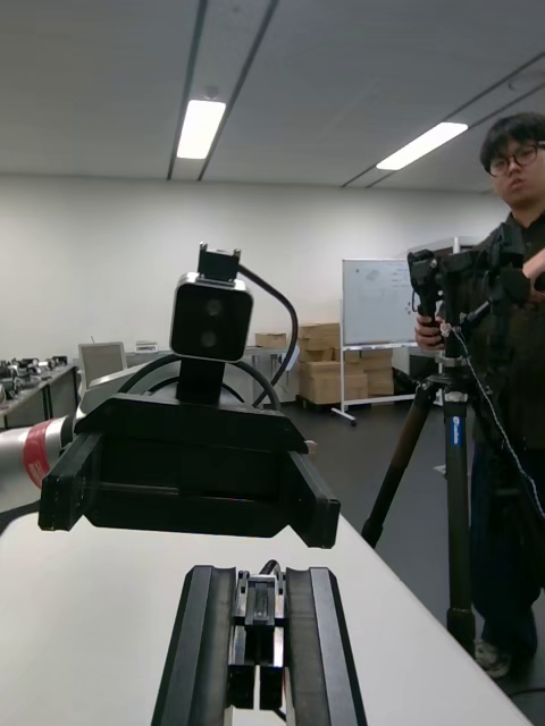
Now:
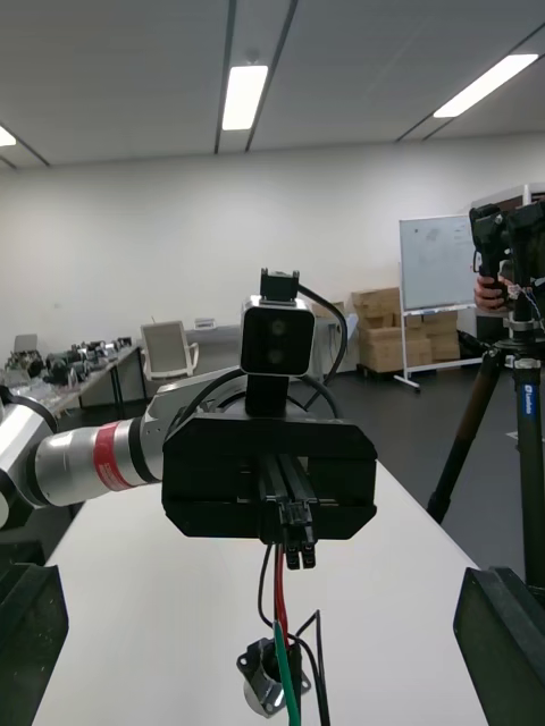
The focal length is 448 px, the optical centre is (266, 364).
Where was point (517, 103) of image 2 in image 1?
[449, 165]
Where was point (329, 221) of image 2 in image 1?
[276, 255]
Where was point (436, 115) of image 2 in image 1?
[379, 166]
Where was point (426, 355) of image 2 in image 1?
[362, 390]
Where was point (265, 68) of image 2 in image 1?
[222, 105]
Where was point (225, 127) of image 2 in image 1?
[180, 155]
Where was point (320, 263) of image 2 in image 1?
[265, 295]
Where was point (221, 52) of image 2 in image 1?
[181, 84]
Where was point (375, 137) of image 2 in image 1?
[323, 181]
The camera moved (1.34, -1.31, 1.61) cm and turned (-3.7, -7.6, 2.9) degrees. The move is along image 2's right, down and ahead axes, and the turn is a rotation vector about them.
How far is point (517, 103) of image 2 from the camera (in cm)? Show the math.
Same point in image 1: (449, 165)
Lens distortion: small
Without the rotation = (449, 165) rotated by (3.7, 7.6, -2.9) degrees = (518, 103)
Disparity in x = 518 - 517 = 1 px, too small to triangulate
Depth by eye ≈ 476.3 cm
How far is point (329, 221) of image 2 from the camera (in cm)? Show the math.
Same point in image 1: (276, 255)
Lens distortion: small
Without the rotation = (276, 255) rotated by (3.7, 7.6, -2.9) degrees = (330, 220)
Disparity in x = 330 - 329 = 1 px, too small to triangulate
Depth by eye ≈ 544.1 cm
